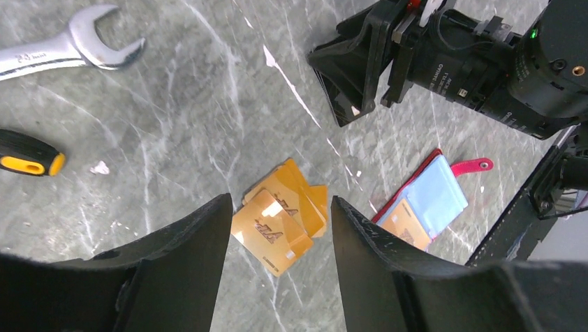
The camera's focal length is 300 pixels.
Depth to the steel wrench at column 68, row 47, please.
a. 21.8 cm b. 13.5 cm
a
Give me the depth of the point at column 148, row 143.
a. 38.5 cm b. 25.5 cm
b
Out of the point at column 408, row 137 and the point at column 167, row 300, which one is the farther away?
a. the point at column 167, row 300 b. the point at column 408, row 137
b
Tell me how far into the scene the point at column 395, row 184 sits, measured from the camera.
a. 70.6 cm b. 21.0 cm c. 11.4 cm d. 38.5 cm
d
